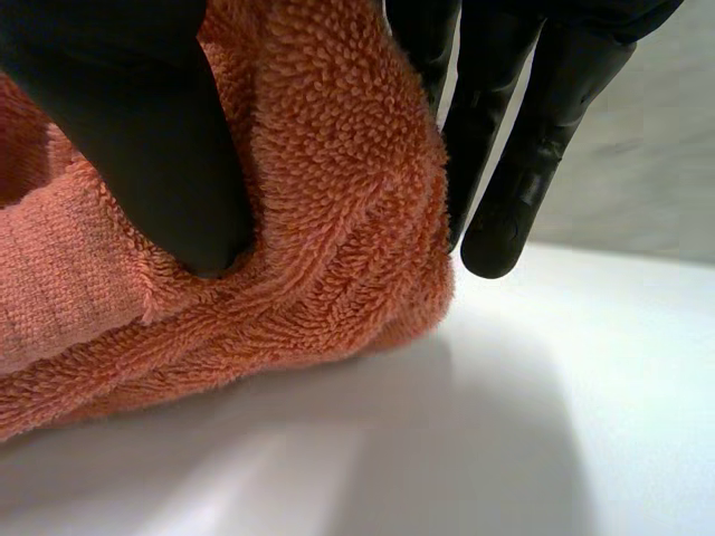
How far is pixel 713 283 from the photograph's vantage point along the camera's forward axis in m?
0.403

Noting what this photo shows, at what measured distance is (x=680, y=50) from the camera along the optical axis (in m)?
0.411

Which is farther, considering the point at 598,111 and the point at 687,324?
the point at 598,111

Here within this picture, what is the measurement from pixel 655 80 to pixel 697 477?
40.5 cm

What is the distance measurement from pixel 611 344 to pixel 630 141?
0.286 m

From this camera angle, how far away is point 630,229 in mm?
466

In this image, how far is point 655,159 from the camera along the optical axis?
1.450 ft

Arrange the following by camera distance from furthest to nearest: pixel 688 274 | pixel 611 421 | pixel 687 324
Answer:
pixel 688 274, pixel 687 324, pixel 611 421

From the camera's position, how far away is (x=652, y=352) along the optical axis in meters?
0.250

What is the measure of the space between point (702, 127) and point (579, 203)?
0.127 metres

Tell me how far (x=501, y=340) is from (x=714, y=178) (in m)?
0.353

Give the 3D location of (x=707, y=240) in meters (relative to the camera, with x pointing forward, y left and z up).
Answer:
(0.451, -0.367, 0.025)

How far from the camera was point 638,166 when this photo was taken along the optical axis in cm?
44.8

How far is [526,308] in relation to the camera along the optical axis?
302 mm

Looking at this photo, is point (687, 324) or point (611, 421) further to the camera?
point (687, 324)

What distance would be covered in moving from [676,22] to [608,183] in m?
0.153

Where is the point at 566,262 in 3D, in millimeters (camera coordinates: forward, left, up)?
(434, -211, 1)

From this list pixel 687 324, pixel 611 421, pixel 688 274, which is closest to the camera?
pixel 611 421

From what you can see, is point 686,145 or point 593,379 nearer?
point 593,379

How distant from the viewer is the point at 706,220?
17.56 inches

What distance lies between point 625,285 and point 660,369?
0.530ft

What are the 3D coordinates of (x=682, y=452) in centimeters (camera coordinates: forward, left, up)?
(16.9, -12.7, -7.3)

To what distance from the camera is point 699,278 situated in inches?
16.43
